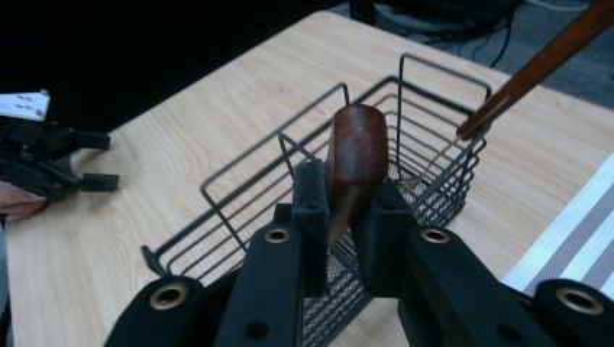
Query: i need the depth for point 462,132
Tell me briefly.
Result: 19.0cm or so.
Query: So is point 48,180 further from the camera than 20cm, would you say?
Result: Yep.
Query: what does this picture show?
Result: a black gripper is holding a brown wooden object over a black wire basket on a light wood table.
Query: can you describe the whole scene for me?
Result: a black gripper with brass-colored rings holds a brown wooden piece above a black wire basket on a light wood-grain table. another long brown wooden piece reaches in from the upper right, and a grey and white striped mat lies at the right edge. a second black gripper-like device is at the left, with some cables on the floor in the background.
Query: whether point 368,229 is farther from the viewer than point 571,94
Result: Nope.
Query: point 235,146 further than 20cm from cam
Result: Yep.
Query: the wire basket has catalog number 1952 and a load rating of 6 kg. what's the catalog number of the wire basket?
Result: 1952
